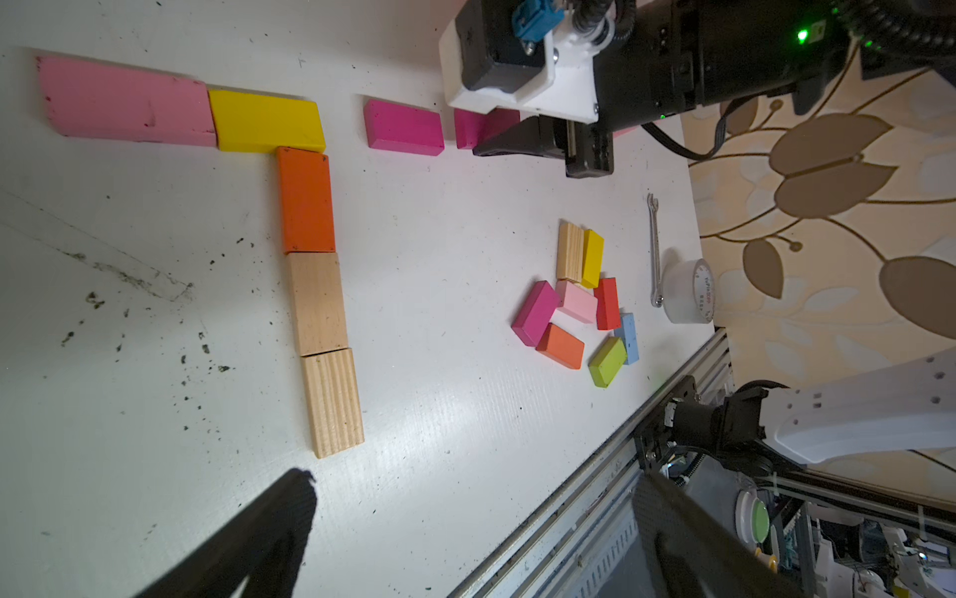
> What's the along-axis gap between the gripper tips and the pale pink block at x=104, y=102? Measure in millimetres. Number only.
118
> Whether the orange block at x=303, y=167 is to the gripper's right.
no
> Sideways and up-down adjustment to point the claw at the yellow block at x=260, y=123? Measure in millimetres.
128 to the left and 85 up
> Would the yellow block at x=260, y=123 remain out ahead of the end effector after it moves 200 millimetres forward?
no
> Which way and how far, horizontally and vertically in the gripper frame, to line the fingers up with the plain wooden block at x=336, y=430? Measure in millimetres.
88 to the left and 78 down
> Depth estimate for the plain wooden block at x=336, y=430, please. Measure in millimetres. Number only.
211
